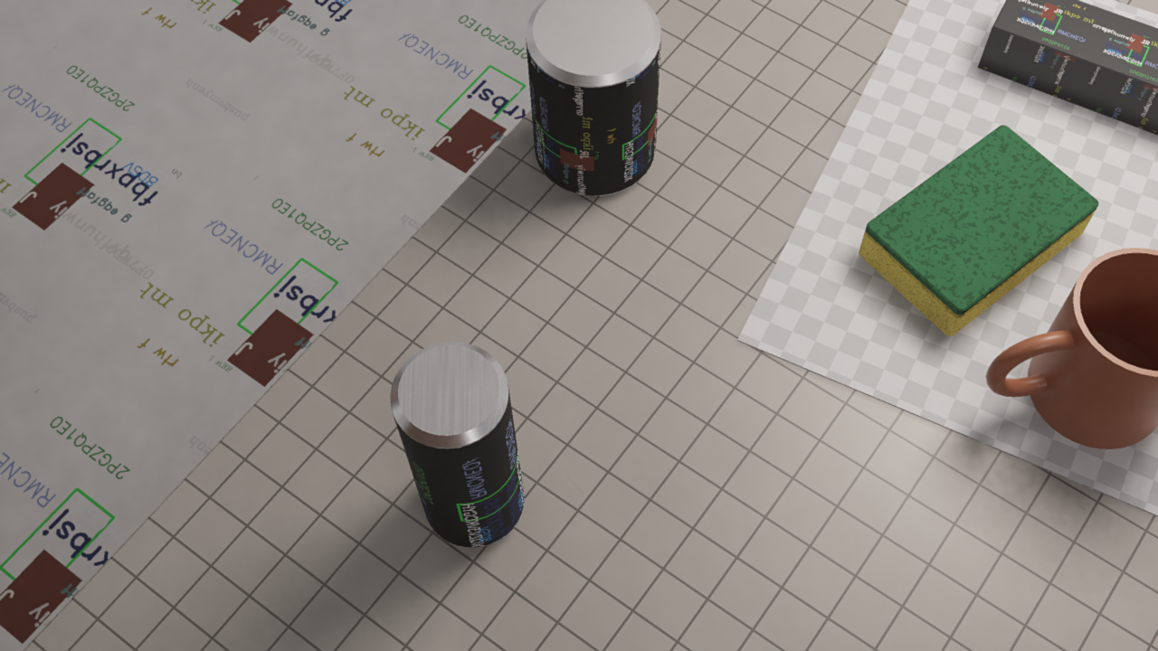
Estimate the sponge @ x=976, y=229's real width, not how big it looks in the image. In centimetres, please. 7.8 cm
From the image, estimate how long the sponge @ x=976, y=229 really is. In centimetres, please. 11.9 cm
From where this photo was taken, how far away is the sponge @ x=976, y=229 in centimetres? 75.4 cm
